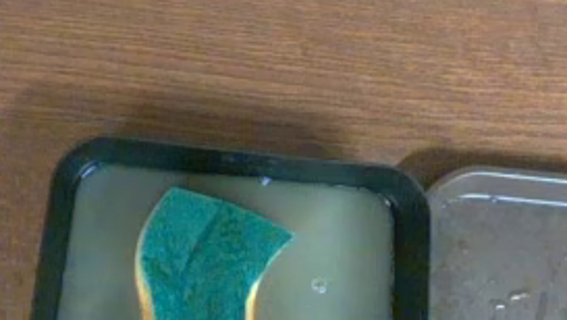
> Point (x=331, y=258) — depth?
37 cm
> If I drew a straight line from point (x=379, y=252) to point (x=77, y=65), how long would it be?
20 cm
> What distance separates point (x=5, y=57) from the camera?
37 cm
